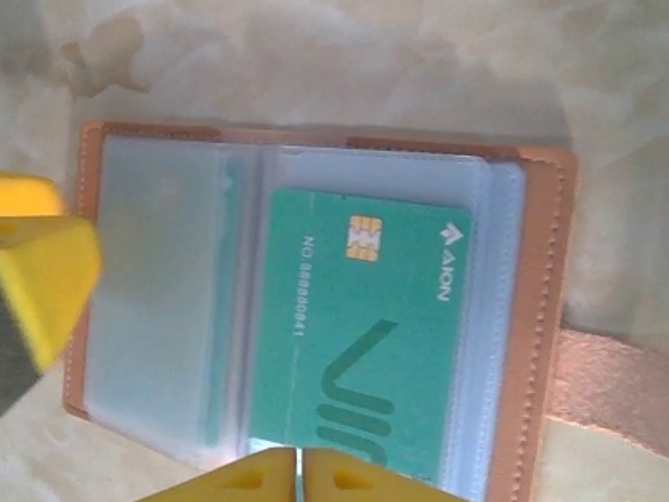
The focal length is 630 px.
Prompt: What's the distance to the point at (48, 396) from the camera position? (in cm)
Response: 23.4 cm

Prompt: What's the range from the camera to the point at (549, 387)? (in cm)
Response: 15.0 cm

Prompt: Depth-wise, the point at (188, 273) or the point at (523, 488): which comes first?
Response: the point at (523, 488)

